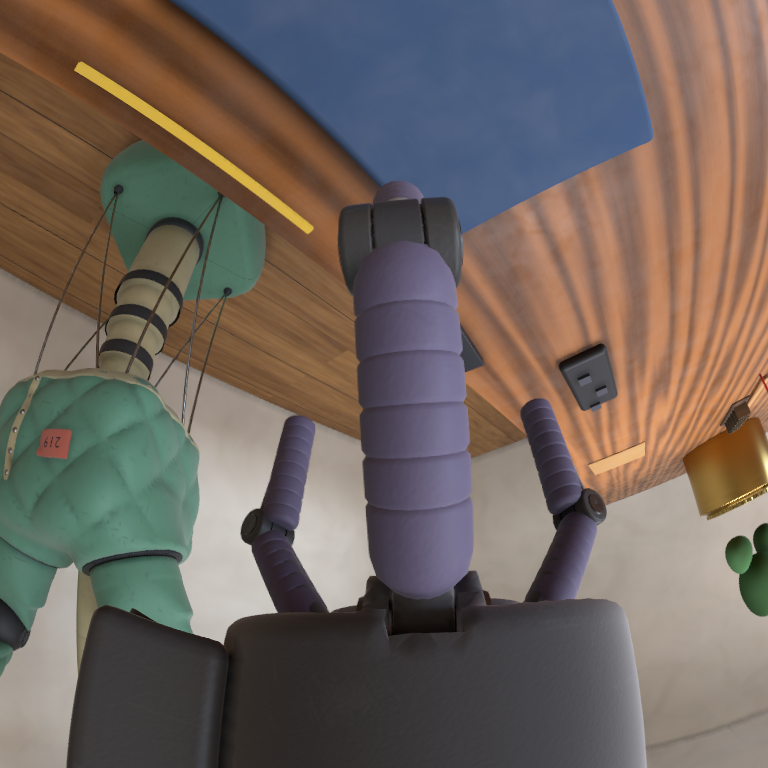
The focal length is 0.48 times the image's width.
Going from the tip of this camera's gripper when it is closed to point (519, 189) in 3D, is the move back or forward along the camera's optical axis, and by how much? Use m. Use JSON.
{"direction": "forward", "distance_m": 0.108}

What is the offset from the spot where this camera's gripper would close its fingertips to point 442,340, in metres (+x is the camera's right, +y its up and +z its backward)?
(-0.004, -0.003, 0.090)

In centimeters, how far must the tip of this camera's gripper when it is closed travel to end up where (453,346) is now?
8.9

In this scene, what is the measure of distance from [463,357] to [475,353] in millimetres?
16

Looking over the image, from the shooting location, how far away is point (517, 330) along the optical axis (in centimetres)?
43.6

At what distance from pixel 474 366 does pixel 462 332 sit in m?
0.08

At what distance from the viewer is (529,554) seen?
7.980 ft

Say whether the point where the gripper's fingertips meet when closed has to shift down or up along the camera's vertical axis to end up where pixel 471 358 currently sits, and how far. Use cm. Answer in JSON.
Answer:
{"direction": "up", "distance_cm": 2.4}

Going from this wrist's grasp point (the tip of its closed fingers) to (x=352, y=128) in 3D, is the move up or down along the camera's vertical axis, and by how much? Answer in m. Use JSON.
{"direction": "up", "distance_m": 0.155}

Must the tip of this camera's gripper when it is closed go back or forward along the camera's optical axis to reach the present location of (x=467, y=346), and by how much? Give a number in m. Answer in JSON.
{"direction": "forward", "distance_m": 0.304}

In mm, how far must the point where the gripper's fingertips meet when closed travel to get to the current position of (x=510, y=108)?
195

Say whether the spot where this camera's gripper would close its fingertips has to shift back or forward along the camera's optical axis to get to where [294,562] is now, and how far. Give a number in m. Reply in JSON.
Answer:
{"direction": "back", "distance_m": 0.029}

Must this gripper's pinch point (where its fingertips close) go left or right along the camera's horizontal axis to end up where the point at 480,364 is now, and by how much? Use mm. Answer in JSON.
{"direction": "right", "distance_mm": 116}

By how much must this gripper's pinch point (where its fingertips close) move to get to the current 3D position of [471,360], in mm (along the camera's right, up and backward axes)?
(101, 22, -330)

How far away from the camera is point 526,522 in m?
2.56

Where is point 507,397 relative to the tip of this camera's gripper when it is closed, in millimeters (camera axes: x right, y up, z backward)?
(192, -30, -451)

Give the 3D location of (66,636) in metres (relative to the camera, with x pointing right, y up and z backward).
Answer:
(-1.075, -0.855, -0.700)

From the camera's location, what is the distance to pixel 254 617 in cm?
4.6

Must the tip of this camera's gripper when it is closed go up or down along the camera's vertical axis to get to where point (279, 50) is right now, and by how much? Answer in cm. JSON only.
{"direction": "up", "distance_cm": 18.4}
